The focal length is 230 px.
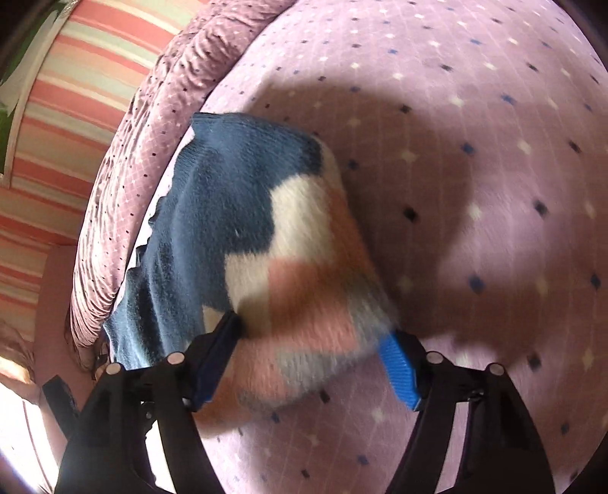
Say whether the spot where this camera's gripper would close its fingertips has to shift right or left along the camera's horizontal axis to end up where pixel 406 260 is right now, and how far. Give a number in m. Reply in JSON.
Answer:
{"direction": "right", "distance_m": 0.049}

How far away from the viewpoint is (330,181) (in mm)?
99

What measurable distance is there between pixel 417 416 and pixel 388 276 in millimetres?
75

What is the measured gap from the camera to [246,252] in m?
0.116

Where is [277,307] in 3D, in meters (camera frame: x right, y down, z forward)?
(-0.011, 0.024, 0.096)

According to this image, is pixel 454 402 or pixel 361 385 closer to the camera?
pixel 454 402

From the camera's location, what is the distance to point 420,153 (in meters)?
0.112

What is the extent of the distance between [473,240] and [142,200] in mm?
603

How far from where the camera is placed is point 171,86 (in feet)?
1.157

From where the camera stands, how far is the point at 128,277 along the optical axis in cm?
26.3

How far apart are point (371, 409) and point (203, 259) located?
0.135m

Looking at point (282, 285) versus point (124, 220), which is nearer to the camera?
point (282, 285)

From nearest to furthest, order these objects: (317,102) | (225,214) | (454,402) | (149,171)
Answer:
(454,402) < (225,214) < (317,102) < (149,171)

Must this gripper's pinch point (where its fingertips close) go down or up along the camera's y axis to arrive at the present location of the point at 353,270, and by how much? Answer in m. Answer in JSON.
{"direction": "up", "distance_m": 0.029}

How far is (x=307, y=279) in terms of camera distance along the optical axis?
8.9 cm

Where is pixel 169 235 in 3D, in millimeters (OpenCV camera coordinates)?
(-139, -14, 214)

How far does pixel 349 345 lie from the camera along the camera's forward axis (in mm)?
80

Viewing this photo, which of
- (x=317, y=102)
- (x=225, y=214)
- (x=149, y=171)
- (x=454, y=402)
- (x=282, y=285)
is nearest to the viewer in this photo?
(x=454, y=402)

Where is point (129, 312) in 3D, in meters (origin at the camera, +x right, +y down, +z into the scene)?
(-0.211, 0.076, 0.218)

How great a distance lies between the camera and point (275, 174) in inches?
4.40

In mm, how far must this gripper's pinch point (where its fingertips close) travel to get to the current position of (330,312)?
49

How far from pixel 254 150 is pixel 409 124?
96mm

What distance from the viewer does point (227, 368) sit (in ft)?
0.356

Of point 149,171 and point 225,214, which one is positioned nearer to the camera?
point 225,214

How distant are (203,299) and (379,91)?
0.620 ft

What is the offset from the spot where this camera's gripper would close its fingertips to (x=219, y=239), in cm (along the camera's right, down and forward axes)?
(-5.2, -4.3, 0.6)

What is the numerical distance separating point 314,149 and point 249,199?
0.044 m
